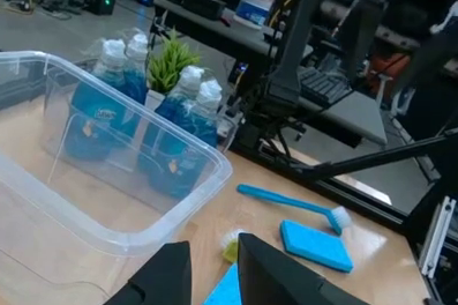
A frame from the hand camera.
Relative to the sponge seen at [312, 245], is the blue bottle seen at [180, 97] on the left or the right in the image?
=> left
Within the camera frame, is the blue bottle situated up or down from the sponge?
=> up
